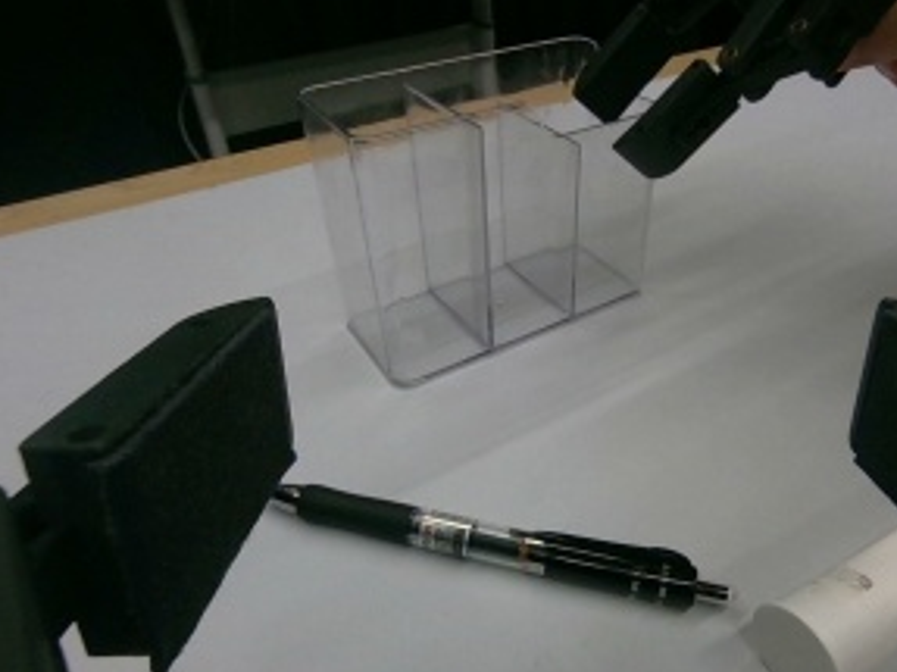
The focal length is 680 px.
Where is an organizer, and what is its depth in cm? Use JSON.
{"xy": [486, 198], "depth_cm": 24.0}
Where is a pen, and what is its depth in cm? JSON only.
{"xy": [648, 573], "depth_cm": 19.6}
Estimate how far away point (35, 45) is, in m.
1.527
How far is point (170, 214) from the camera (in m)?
0.404
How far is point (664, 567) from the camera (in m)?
0.197
